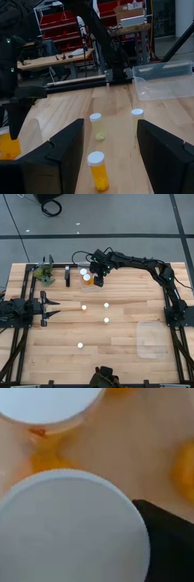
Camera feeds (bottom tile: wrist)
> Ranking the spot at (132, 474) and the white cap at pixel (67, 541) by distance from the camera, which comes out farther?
spot at (132, 474)
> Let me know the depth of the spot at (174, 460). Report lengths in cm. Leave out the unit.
18.3
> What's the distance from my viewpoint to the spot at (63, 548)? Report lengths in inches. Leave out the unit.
3.4
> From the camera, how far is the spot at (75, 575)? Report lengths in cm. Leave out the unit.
8.9
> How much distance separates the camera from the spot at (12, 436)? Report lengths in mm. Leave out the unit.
175
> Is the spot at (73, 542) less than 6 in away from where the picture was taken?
yes
